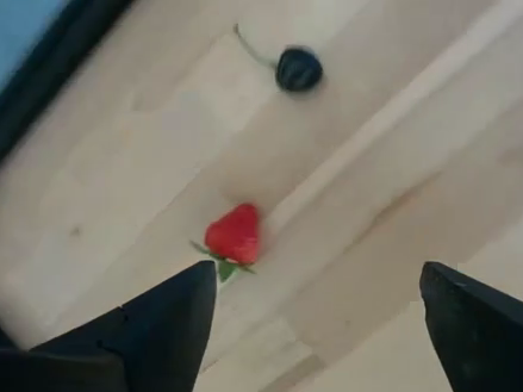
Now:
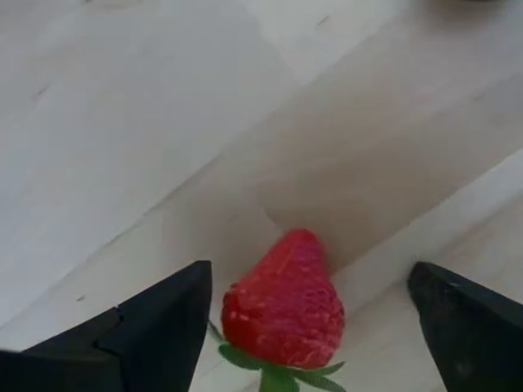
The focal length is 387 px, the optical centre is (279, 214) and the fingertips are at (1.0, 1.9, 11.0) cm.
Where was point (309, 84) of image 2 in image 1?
[236, 132]
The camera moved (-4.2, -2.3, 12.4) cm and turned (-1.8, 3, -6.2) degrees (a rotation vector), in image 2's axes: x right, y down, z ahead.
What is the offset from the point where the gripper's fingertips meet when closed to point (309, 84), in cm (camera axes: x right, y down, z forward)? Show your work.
Same point in image 1: (236, 132)
Lens distortion: small
Corrected for the turn = (236, 132) rotated by (1.8, -3, 6.2) degrees = (225, 113)
Shift in x = 225 - 309 = -84 px
Pixels from centre = 225 - 279 = -54 px
Depth = (focal length * move right - pixels from centre * move ahead) / shift = (387 * (-4.2) - (-54) * 12.4) / (-84) = (-1625.4 - (-669.6)) / (-84) = -955.8 / (-84) = 11.4 cm
Right of the camera = (x - centre x) * depth / focal length = (309 - 279) * 11.4 / 387 = 0.9 cm
Down from the camera = (y - centre y) * depth / focal length = (84 - 214) * 11.4 / 387 = -3.8 cm
Offset = (right, down, depth) - fingertips = (0.9, -3.8, 11.4) - (1.0, 1.9, 11.0) = (-0.1, -5.7, 0.4) cm
If I closed now, would that point be between the fingertips? no
